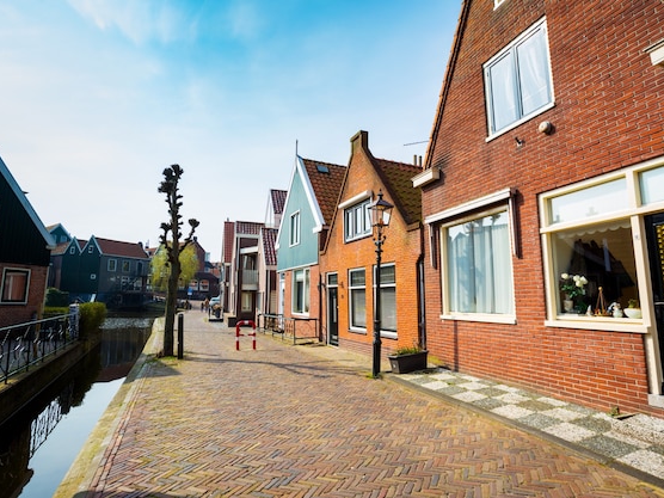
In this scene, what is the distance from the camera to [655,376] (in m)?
4.82

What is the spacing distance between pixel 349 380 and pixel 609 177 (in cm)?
627

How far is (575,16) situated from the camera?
6.17m

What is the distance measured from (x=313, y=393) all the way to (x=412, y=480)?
388cm

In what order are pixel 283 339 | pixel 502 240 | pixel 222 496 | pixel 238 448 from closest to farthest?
pixel 222 496 < pixel 238 448 < pixel 502 240 < pixel 283 339

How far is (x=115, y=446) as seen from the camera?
5066 millimetres

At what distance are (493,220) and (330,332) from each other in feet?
29.2

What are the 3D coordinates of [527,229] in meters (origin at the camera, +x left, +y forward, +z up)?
(-3.54, 6.78, 0.34)

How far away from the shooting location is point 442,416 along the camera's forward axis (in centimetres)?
580

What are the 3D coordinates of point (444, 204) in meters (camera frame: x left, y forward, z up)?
(-2.69, 8.97, 1.05)

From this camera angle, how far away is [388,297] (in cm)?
1128

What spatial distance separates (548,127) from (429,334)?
206 inches

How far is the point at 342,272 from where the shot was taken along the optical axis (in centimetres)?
1410

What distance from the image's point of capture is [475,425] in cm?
529

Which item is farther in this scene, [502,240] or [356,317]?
[356,317]

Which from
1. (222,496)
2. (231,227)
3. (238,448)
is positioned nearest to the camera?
(222,496)

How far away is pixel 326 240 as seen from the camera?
1587cm

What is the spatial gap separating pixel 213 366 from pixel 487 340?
24.1 ft

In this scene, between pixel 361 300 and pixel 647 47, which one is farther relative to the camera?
pixel 361 300

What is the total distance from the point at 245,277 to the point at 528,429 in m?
25.9

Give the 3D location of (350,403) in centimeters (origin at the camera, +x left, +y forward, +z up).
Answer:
(-33, 674, -272)

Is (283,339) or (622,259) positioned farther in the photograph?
(283,339)

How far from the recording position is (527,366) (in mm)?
6653
